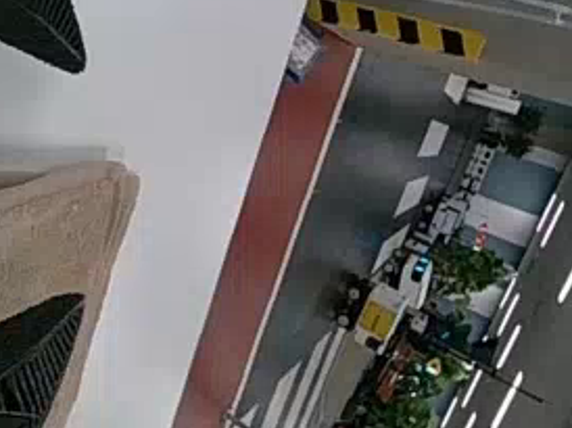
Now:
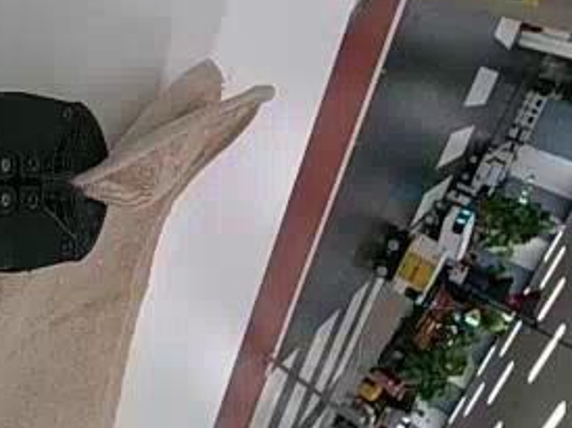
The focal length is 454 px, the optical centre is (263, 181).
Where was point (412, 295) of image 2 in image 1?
[373, 345]
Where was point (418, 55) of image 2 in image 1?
[372, 107]
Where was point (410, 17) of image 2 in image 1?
[363, 71]
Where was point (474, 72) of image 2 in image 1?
[426, 124]
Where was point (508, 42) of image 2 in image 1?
[456, 97]
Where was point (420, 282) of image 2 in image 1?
[381, 332]
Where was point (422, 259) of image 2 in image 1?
[383, 308]
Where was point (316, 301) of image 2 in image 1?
[275, 353]
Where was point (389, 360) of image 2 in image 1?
[352, 415]
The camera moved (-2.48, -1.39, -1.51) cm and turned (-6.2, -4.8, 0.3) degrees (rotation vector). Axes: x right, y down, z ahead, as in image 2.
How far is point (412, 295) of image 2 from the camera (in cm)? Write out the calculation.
Same point in image 1: (373, 345)
Lens distortion: small
With the camera's turn undone = (373, 345) rotated by (6.2, 4.8, -0.3) degrees = (411, 294)
Shift in x = 411 − 412 = -1 px, too small to triangulate
Depth by eye ≈ 534.6 cm
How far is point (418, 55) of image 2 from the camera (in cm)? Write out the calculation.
Same point in image 1: (372, 107)
Lens distortion: small
With the camera's turn undone = (372, 107) rotated by (6.2, 4.8, -0.3) degrees = (416, 52)
Shift in y = 52 − 55 = -3 px, too small to triangulate
Depth by eye ≈ 358.9 cm
